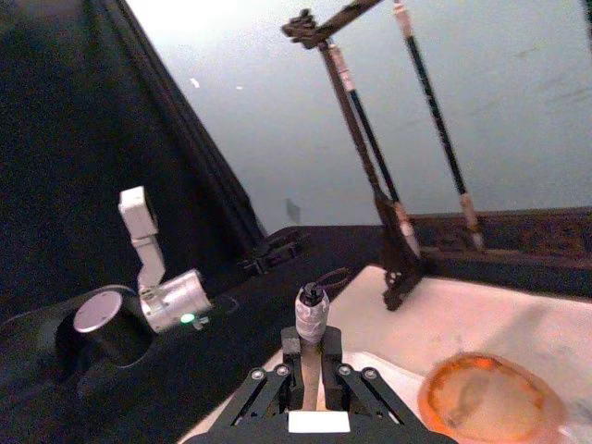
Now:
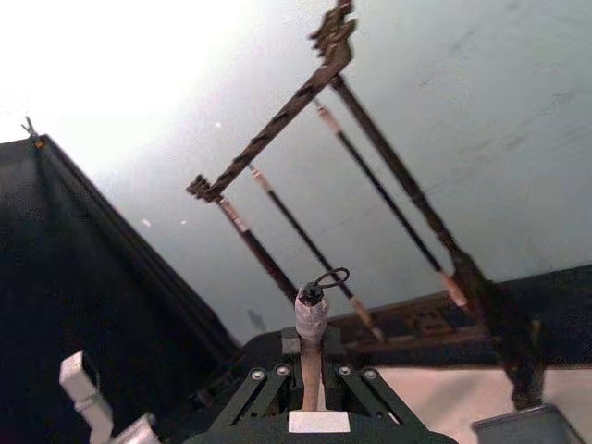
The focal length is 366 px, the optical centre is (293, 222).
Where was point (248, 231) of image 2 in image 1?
[353, 91]
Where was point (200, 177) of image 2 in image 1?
[305, 12]
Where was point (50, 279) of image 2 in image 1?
[88, 121]
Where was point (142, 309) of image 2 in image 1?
[177, 175]
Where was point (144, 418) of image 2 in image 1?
[193, 272]
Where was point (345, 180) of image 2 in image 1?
[468, 63]
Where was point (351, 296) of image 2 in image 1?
[463, 192]
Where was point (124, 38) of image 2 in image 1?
out of view
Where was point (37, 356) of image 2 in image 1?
[70, 196]
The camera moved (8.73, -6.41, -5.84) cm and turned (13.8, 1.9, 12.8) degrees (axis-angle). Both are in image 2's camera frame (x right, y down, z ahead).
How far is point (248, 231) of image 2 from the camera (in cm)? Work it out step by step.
In image 1: (353, 91)
Lens distortion: small
Without the rotation = (353, 91) rotated by (-13.8, -1.9, -12.8) degrees = (318, 176)
Shift in x = 318 − 248 = 70 px
Pixels from centre = 318 − 293 = 25 px
Depth = (focal length × move right − pixels from centre × move ahead) / shift = (366 × 8.73 − 25 × (-5.84)) / 70 = (3195.18 − (-146)) / 70 = 3341.18 / 70 = 47.7 cm
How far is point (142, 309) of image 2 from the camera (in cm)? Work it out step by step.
In image 1: (177, 175)
Lens distortion: small
Without the rotation = (177, 175) rotated by (-13.8, -1.9, -12.8) degrees = (165, 292)
Shift in x = 165 − 142 = 23 px
Pixels from centre = 165 − 293 = -128 px
Depth = (focal length × move right − pixels from centre × move ahead) / shift = (366 × 8.73 − (-128) × (-5.84)) / 23 = (3195.18 − 747.52) / 23 = 2447.66 / 23 = 106.4 cm
